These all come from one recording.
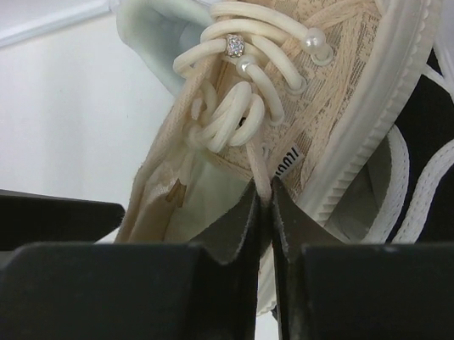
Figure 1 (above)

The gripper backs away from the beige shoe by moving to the left.
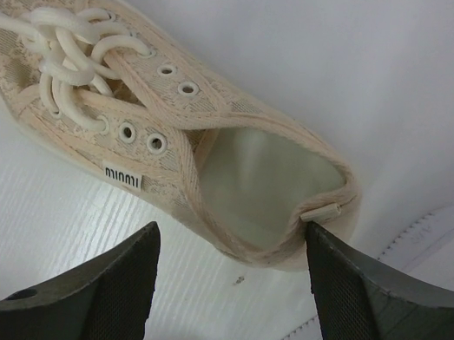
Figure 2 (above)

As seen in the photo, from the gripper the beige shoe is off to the left.
